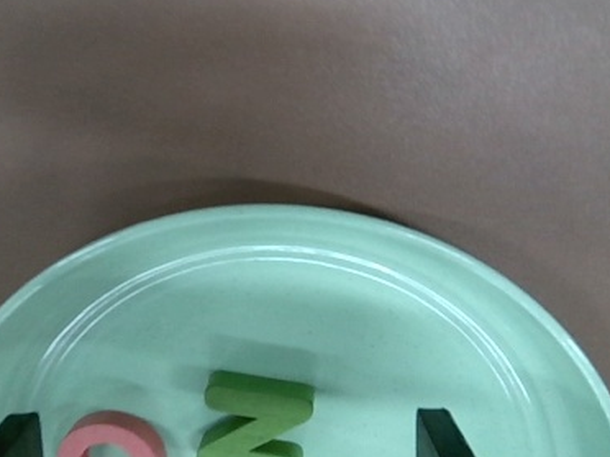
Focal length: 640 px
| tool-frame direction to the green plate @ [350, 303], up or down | up |
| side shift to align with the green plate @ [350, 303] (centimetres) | 3.3 right |
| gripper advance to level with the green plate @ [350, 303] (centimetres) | 1.8 |
